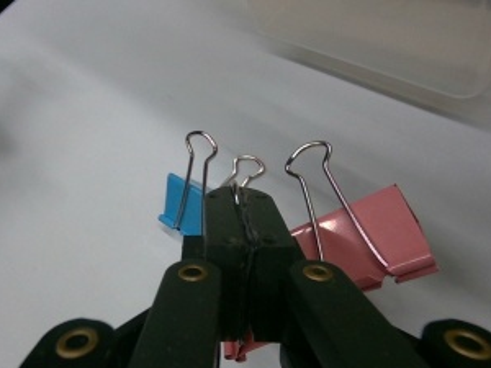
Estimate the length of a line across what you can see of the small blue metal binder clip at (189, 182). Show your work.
Physical size: about 1.8 cm
Endpoints: (168, 178), (205, 185)
Size in the image = sqrt((205 - 168)^2 + (185 - 178)^2) = 38 px
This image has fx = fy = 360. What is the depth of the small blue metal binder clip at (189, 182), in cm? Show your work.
Distance = focal length * physical size / size in the image = 360 * 1.8 / 38 = 17.1 cm
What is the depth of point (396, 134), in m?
0.163
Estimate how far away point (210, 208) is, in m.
0.098
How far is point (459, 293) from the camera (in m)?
0.125
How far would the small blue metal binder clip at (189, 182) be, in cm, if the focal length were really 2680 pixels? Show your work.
Distance = focal length * physical size / size in the image = 2680 * 1.8 / 38 = 126.9 cm
